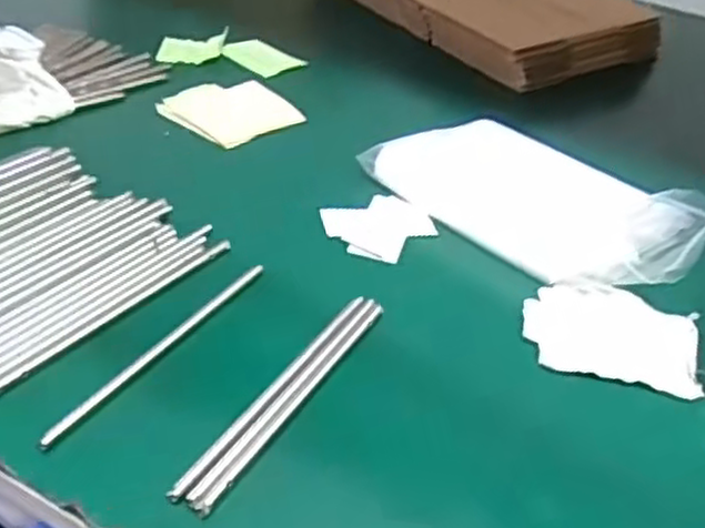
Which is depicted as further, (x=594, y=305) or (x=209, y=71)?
(x=209, y=71)

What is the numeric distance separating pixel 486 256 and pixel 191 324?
0.824 feet

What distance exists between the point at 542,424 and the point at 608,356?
0.279 ft

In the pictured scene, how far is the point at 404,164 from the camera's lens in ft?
2.441

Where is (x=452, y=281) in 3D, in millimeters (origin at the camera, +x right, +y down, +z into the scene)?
(78, 13, 649)

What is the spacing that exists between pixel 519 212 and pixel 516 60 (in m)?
0.263

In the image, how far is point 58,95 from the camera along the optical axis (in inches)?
30.56

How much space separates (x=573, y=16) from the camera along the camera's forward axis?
107.9cm

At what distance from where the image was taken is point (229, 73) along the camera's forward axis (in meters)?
0.897

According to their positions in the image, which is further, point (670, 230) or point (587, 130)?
point (587, 130)

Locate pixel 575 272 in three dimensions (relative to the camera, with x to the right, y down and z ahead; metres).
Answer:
(0.181, 0.007, 0.672)

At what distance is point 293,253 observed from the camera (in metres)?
0.644

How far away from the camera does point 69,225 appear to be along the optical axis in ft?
2.079

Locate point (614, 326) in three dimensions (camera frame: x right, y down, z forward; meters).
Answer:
(0.198, 0.047, 0.628)

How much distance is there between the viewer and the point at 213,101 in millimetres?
830

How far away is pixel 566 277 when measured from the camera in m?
0.672

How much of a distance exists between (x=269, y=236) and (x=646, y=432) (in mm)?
312

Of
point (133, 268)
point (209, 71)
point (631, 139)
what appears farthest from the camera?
point (631, 139)

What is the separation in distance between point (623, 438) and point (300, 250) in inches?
10.75

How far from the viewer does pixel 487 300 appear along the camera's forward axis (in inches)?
24.93

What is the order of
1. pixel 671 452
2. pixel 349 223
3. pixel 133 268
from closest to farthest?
1. pixel 671 452
2. pixel 133 268
3. pixel 349 223

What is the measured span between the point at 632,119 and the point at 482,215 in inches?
16.54

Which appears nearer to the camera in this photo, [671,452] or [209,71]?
[671,452]
